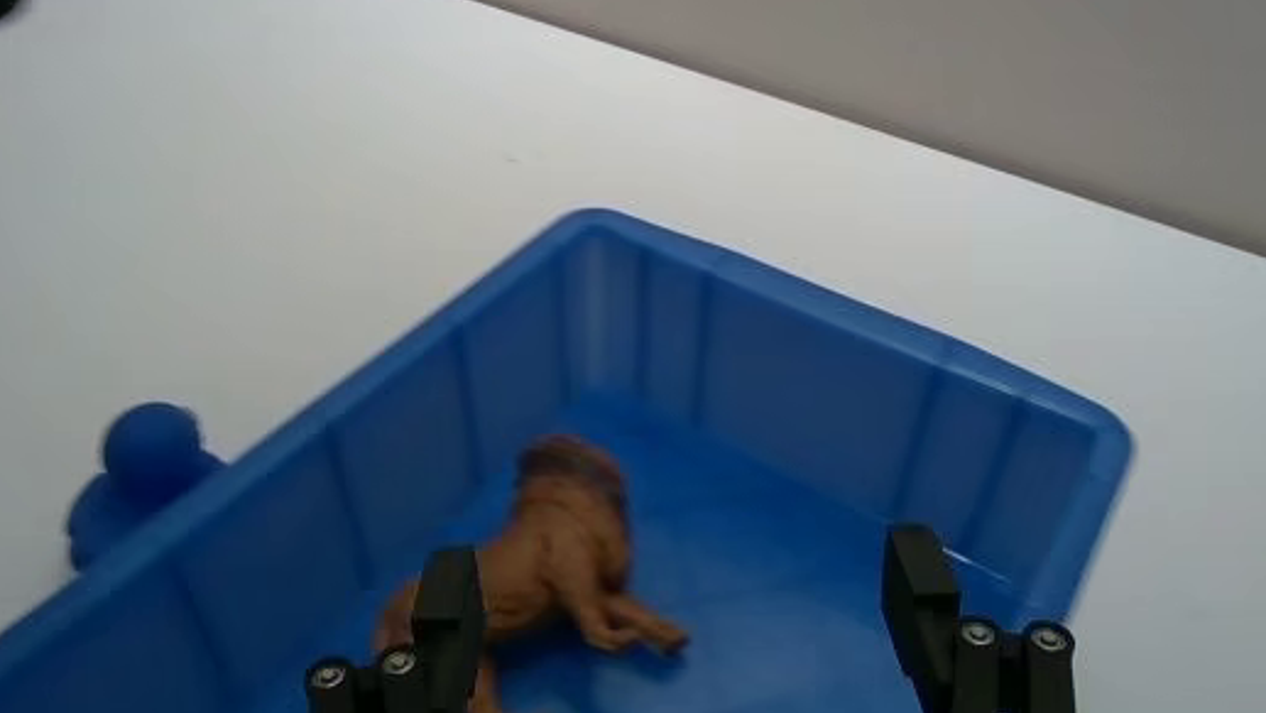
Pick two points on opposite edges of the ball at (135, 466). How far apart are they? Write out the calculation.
Actual size ≈ 4.5 cm
Edge pixels: (66, 518), (196, 422)
Apparent size = sqrt((196 - 66)^2 + (518 - 422)^2) = 162 px
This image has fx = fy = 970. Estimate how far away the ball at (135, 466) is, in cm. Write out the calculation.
Distance from the camera = focal length * actual size / apparent size = 970 * 4.5 / 162 = 26.9 cm
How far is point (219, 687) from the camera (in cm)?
23.9
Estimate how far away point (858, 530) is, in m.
0.30
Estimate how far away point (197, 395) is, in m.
0.35
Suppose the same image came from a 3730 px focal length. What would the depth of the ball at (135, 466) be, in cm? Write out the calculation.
Distance from the camera = focal length * actual size / apparent size = 3730 * 4.5 / 162 = 103.6 cm
